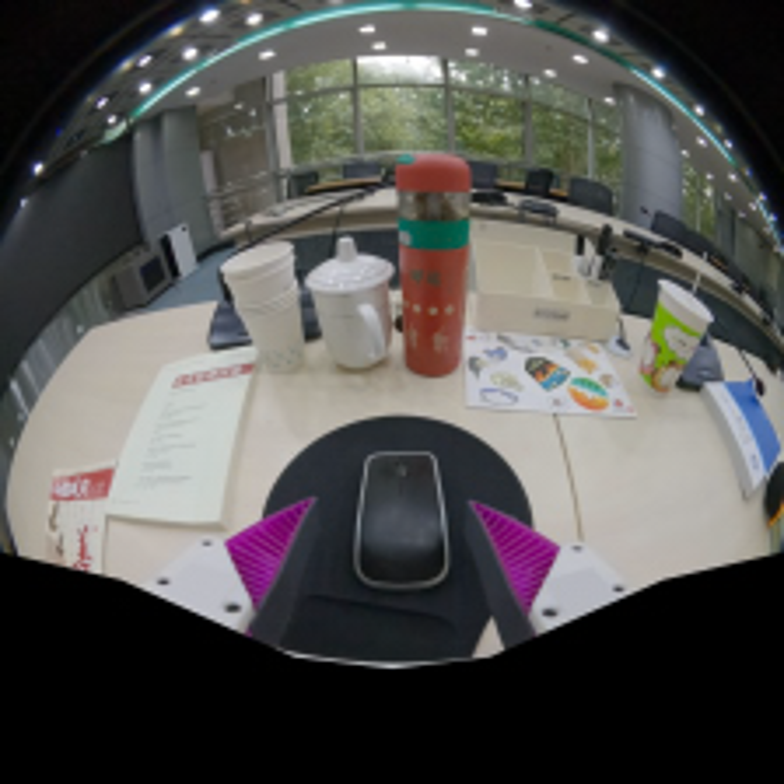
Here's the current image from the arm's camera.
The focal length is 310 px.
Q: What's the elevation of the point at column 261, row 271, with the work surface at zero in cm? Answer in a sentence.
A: Relative to the work surface, the height of the point at column 261, row 271 is 13.4 centimeters.
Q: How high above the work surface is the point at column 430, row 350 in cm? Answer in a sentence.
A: Relative to the work surface, the height of the point at column 430, row 350 is 3.8 centimeters.
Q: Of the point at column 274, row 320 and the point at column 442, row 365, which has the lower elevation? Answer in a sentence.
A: The one that's lower is the point at column 442, row 365.
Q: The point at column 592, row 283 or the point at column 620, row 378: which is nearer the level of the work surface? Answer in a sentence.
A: The one that's lower is the point at column 620, row 378.
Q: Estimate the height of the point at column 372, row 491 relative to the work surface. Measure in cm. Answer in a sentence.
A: The point at column 372, row 491 is 1.9 centimeters above the work surface.
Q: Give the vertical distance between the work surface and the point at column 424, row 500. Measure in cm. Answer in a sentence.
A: The point at column 424, row 500 is 2.1 centimeters above the work surface.
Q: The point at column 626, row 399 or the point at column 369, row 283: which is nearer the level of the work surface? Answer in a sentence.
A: The one that's lower is the point at column 626, row 399.
